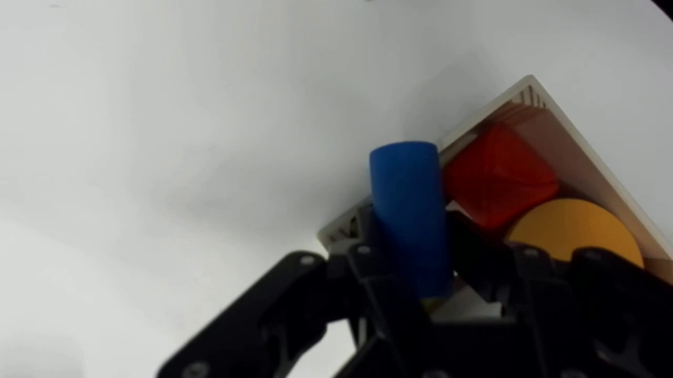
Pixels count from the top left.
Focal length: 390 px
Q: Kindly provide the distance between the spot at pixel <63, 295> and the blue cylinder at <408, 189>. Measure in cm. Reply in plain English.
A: My estimate is 21.7 cm.
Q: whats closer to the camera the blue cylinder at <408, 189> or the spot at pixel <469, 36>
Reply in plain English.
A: The blue cylinder at <408, 189> is closest.
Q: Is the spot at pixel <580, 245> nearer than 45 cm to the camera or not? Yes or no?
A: yes
